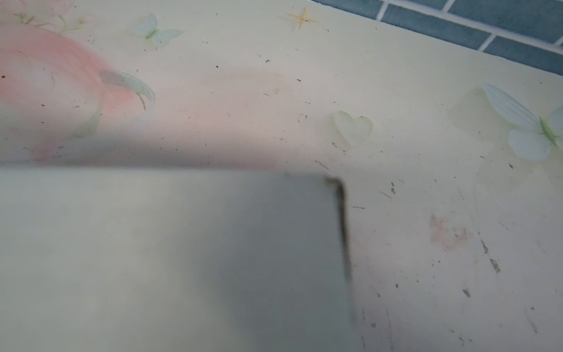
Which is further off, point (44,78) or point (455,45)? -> point (455,45)
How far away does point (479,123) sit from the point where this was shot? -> Depth: 0.261 meters.
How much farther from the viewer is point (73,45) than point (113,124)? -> Around 0.032 meters deeper.
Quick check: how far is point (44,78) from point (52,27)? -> The distance is about 0.061 meters.
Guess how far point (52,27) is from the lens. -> Looks like 0.234 meters.
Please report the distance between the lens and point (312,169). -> Somewhere near 0.204 meters.
